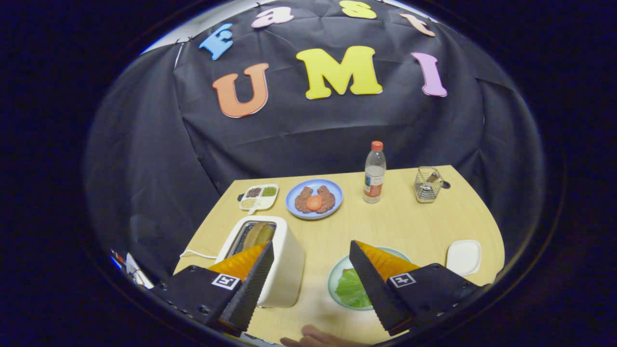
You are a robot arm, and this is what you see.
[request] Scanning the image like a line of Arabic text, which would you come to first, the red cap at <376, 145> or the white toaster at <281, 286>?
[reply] the red cap
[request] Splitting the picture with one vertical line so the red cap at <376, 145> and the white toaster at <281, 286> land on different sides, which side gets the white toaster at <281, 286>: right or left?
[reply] left
